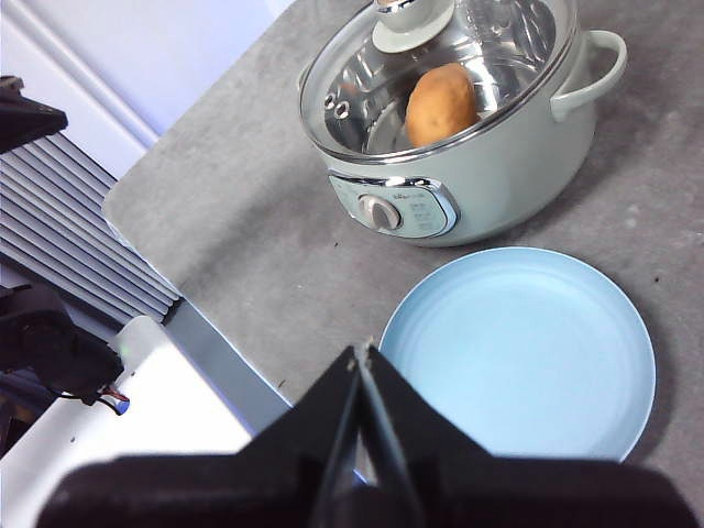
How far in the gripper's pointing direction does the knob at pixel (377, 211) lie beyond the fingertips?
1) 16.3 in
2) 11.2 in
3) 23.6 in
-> 2
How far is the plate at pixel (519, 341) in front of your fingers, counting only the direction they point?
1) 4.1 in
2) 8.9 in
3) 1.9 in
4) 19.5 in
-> 2
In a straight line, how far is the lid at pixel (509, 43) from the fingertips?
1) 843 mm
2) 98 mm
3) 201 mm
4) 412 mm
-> 4
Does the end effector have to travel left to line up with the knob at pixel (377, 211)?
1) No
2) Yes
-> 1
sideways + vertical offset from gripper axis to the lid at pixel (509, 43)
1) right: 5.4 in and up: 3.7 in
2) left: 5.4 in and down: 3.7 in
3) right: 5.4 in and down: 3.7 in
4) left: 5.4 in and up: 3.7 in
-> 1
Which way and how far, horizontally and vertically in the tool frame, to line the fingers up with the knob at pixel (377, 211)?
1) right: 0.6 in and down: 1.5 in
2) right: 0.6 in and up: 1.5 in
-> 1
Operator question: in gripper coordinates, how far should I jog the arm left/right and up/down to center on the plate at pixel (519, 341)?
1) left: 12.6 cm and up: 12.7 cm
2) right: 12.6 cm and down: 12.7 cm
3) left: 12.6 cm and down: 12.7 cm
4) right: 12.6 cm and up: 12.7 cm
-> 2
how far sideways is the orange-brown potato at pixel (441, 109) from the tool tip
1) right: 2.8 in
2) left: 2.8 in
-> 1
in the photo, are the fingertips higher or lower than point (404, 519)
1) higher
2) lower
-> 1
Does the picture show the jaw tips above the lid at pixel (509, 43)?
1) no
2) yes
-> 1
